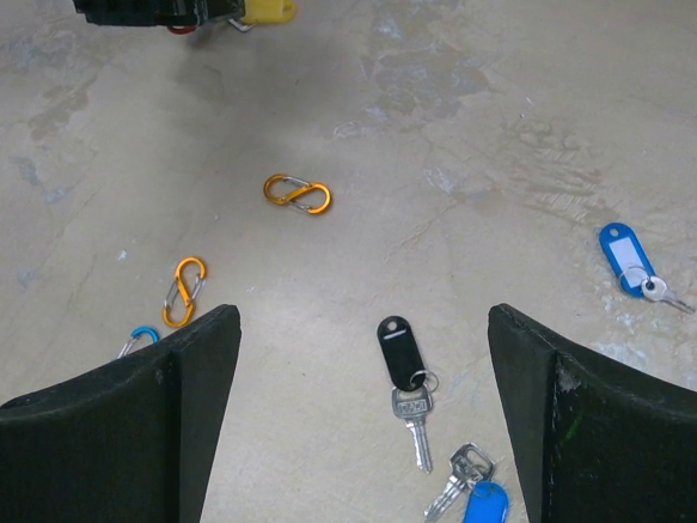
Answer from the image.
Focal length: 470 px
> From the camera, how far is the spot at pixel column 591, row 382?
8.3 cm
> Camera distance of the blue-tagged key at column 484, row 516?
26.3 cm
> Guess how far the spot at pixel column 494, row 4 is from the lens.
34.5 cm
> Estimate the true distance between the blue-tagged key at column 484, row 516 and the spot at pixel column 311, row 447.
11.1 cm
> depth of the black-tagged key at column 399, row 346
29.7 cm
